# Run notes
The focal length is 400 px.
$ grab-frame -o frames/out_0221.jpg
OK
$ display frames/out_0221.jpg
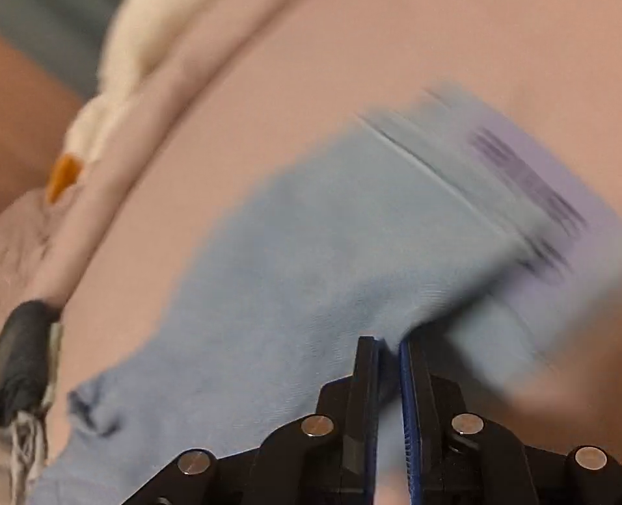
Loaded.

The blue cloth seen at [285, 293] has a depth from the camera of 15.5 centimetres.
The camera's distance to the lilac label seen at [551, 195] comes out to 9.7 centimetres.
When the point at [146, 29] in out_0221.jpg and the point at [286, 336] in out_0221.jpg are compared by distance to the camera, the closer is the point at [286, 336] in out_0221.jpg.
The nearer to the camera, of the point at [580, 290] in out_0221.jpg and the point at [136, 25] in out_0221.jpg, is the point at [580, 290] in out_0221.jpg.
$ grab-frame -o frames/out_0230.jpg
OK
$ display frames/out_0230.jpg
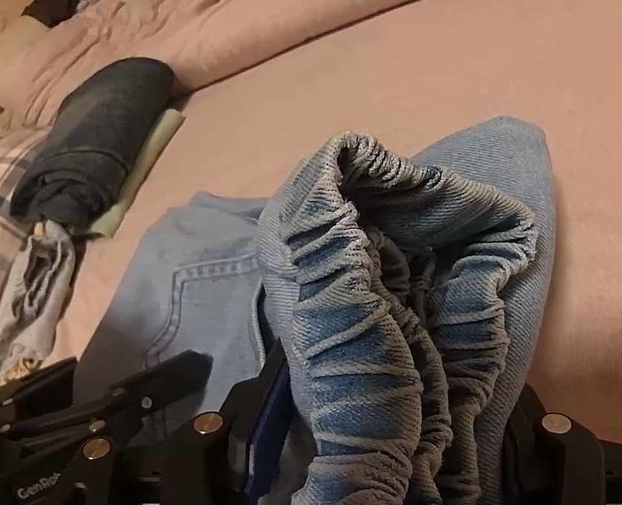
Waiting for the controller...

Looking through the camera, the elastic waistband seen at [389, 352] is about 7.6 centimetres away.
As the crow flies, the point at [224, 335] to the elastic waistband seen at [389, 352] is 11.3 centimetres.
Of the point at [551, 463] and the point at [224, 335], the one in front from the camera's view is the point at [551, 463].
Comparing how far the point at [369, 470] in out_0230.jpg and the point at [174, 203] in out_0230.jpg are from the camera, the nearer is the point at [369, 470] in out_0230.jpg.
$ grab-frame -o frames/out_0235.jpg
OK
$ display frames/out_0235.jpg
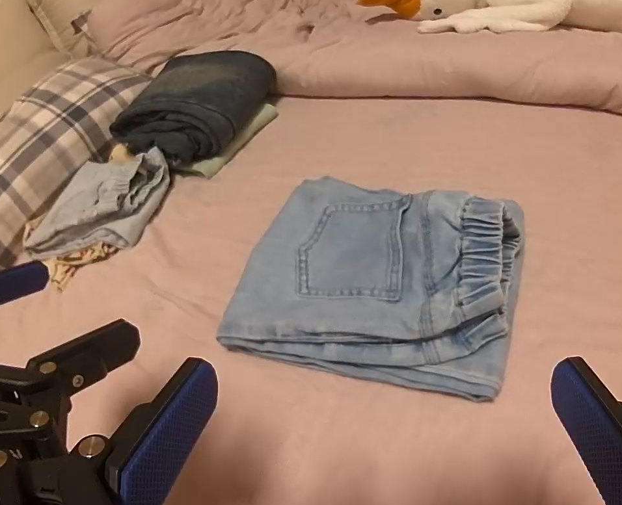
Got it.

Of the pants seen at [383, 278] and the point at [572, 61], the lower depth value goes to the pants seen at [383, 278].
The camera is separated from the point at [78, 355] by 12.3 centimetres.
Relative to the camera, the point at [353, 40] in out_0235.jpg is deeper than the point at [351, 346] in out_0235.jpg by 30.4 centimetres.
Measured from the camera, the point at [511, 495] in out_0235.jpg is 18.2 centimetres away.
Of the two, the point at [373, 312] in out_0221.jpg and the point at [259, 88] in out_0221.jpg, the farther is the point at [259, 88] in out_0221.jpg.
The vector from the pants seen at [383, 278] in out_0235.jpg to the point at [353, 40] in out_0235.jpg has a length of 45.7 centimetres.
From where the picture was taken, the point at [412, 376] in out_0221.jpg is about 8.8 centimetres away.
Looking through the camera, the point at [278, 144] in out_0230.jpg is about 27.6 centimetres away.
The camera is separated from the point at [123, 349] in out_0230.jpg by 19.4 centimetres.
